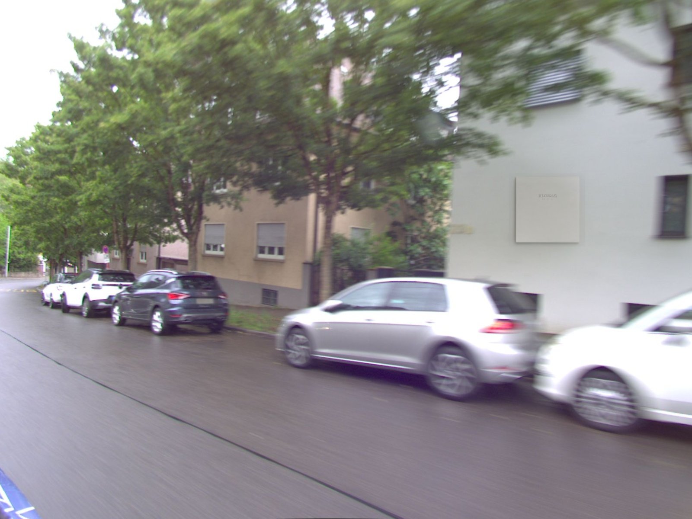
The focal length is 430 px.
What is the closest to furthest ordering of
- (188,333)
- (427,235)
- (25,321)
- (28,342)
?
(28,342), (188,333), (25,321), (427,235)

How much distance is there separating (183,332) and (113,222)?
1192cm

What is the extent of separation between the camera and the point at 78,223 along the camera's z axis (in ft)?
77.2

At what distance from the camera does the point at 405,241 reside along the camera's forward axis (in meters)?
21.0

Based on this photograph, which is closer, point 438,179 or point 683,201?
point 683,201

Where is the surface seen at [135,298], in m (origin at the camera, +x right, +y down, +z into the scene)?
(-5.34, 0.96, 10.76)

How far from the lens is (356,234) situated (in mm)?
15996

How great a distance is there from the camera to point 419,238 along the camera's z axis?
21894 millimetres

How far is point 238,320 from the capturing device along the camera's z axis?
12355 millimetres

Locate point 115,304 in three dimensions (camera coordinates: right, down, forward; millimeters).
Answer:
(-6442, 1223, 11870)

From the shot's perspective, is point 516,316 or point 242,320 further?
point 242,320

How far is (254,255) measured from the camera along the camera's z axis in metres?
18.6

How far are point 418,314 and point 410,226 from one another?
13.6 m

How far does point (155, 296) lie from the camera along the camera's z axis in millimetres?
9946

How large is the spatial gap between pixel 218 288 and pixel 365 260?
626 centimetres

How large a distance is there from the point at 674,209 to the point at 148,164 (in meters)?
13.6

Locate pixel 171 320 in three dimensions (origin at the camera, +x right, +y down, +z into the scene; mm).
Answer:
(-4029, 1369, 9817)

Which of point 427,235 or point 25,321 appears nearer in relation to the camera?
point 25,321

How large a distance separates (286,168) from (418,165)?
4.39 m

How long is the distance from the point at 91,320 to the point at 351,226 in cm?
1000

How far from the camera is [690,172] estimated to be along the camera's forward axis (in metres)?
8.72

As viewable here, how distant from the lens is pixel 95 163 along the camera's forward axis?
1673 cm

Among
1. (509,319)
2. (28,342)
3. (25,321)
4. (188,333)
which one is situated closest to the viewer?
(509,319)
